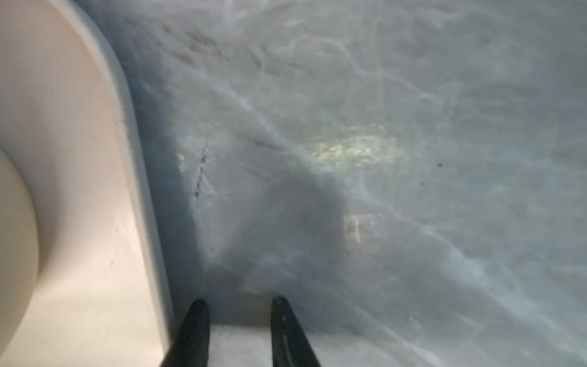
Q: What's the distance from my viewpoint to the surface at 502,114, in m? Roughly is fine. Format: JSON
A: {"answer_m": 0.09}
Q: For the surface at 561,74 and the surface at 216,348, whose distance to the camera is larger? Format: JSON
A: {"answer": "surface at 216,348"}
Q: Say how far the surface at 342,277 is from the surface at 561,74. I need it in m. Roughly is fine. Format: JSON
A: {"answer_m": 0.07}
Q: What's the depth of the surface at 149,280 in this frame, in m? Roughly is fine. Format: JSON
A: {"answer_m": 0.09}
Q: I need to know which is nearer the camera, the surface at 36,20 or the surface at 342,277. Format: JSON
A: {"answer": "surface at 36,20"}
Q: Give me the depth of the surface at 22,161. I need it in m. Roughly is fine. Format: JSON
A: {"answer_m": 0.08}
